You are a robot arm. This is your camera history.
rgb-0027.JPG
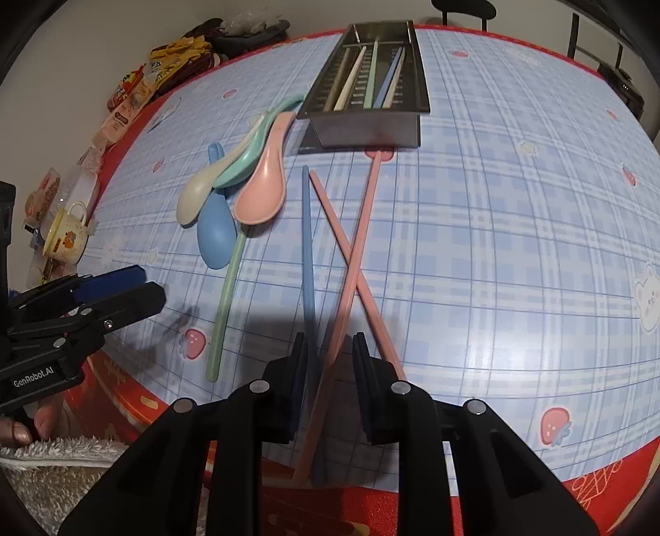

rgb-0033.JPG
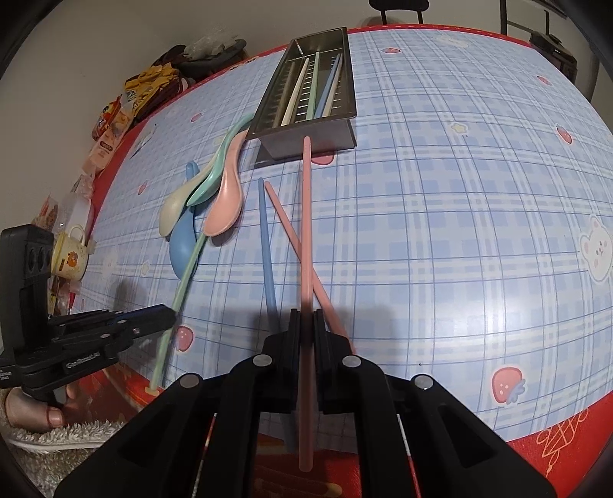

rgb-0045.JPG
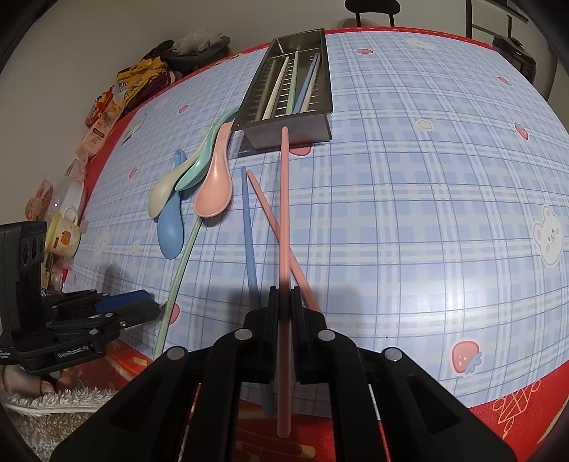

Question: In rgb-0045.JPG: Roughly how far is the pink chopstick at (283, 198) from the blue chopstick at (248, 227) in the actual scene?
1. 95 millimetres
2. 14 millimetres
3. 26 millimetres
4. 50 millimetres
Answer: 4

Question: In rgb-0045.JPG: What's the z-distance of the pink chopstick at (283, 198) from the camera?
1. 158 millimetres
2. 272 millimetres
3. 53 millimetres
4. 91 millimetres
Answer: 1

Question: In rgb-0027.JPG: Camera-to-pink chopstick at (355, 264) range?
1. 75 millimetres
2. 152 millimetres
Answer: 2

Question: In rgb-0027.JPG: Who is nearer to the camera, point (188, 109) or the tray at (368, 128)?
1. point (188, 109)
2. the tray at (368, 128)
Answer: 2

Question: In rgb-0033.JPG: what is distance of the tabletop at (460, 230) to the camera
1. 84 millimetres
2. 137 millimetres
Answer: 2

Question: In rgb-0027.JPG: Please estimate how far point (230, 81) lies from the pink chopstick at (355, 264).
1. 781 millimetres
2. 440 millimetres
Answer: 2

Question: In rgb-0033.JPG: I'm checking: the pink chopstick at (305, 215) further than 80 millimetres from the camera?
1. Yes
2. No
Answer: 1

